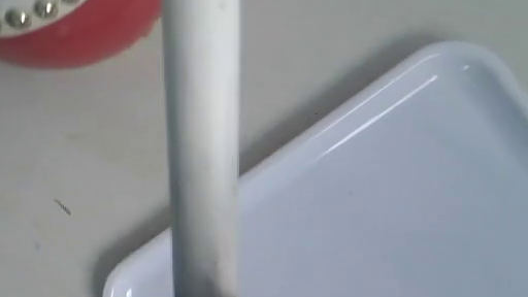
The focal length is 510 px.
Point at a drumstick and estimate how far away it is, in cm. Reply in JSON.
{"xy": [201, 10], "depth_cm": 8.7}
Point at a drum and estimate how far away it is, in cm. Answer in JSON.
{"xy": [31, 24], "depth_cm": 20.9}
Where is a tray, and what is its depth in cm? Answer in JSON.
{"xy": [385, 260], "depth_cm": 28.7}
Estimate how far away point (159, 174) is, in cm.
30.6
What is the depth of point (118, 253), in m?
0.32
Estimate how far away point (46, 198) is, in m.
0.32
